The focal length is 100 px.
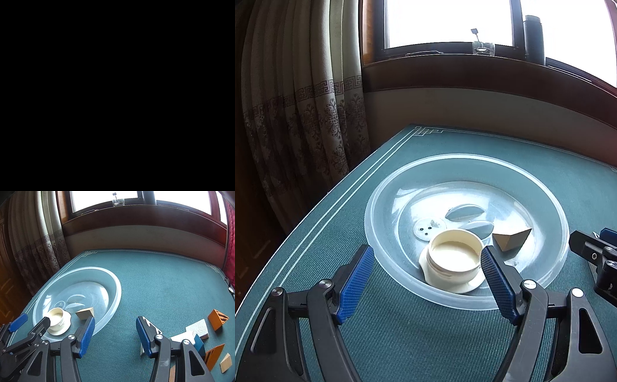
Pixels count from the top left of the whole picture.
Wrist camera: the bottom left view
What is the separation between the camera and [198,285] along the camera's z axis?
205 mm

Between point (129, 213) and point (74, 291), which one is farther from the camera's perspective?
point (129, 213)

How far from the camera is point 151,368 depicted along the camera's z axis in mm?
95

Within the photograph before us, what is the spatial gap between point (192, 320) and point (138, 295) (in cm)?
13.2

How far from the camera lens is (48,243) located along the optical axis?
480mm

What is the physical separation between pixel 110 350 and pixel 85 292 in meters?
0.158

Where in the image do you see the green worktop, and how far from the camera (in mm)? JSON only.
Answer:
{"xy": [162, 285], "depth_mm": 225}

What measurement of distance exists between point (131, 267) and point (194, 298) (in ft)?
0.677

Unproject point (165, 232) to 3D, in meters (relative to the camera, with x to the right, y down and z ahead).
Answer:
(0.229, -0.263, 0.365)

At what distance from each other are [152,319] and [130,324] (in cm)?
4.3

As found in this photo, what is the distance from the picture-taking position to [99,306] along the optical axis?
19.8cm

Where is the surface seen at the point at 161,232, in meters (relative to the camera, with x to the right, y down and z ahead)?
(0.212, -0.262, 0.373)

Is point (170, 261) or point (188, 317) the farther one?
point (170, 261)

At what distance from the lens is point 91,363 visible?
0.110m

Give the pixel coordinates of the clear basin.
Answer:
(117, 291)

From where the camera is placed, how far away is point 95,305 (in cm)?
20.0

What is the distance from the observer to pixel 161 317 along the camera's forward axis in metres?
0.160

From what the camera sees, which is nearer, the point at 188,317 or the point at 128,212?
the point at 188,317

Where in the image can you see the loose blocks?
[217, 321]

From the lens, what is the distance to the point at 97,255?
421 millimetres
